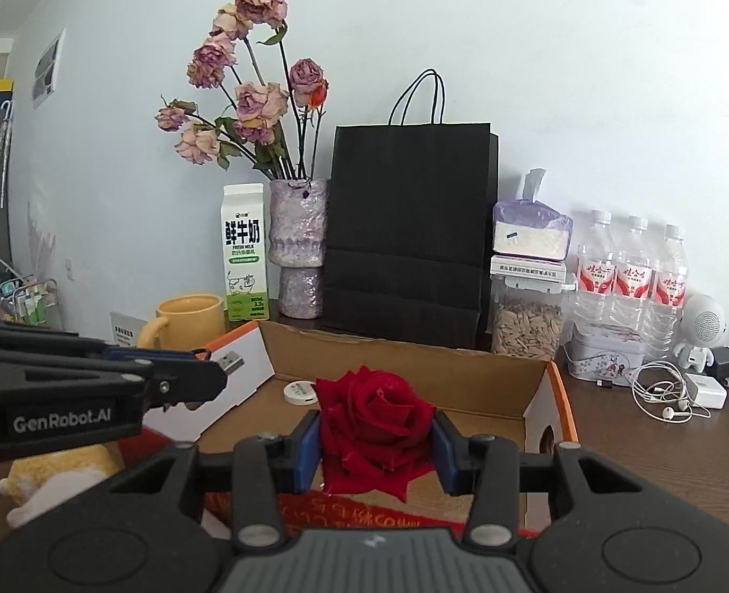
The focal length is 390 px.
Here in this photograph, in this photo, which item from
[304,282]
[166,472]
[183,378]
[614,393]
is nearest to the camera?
[166,472]

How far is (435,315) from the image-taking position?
56.2 cm

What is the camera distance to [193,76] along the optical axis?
1.856 feet

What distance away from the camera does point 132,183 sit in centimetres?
100.1

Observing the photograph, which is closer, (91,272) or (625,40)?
(625,40)

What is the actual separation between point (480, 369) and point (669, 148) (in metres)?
0.480

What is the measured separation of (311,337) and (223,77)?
0.508 meters

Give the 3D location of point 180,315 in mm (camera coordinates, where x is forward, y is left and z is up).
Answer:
(453, 228, -21)

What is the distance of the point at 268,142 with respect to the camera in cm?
56.8

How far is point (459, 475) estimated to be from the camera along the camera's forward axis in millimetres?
89

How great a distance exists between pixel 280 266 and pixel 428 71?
425mm

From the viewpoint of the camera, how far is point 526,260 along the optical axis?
18.08 inches

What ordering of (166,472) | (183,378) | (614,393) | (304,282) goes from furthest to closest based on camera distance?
(304,282), (614,393), (183,378), (166,472)

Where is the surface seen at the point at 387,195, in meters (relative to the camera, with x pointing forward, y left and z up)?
(0.569, -0.033, 0.149)

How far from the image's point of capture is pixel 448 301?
1.803ft

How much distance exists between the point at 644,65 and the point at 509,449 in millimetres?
675

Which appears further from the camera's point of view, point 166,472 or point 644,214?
point 644,214

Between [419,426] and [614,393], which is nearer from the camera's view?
[419,426]

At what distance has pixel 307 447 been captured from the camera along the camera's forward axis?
10.5cm

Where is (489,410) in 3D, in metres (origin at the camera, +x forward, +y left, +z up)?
(0.379, -0.129, -0.116)

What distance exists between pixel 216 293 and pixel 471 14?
2.668 ft

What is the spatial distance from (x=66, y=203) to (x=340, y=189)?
1377 millimetres

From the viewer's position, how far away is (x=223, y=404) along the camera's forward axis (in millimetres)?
367
